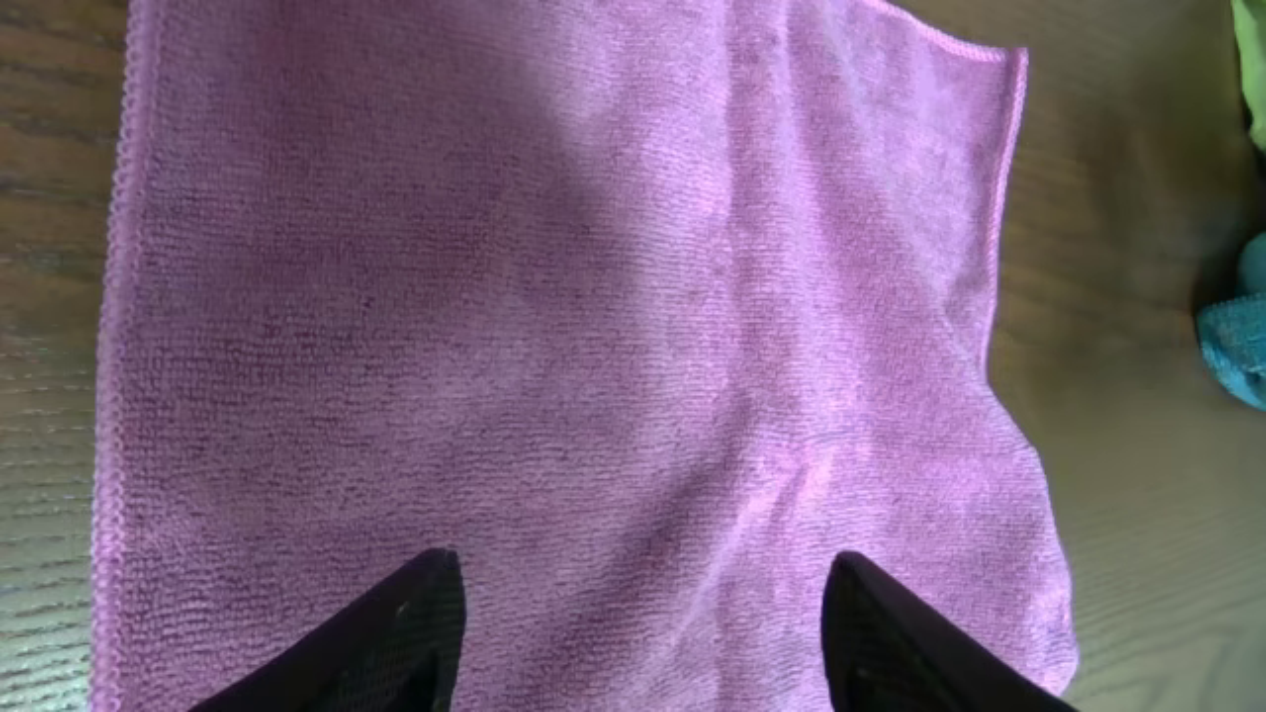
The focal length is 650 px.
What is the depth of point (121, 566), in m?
0.127
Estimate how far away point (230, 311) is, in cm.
13.7
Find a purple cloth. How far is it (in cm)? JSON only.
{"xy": [550, 289], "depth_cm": 17.3}
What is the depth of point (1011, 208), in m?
0.279
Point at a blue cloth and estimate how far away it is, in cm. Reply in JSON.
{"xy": [1233, 319], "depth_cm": 34.9}
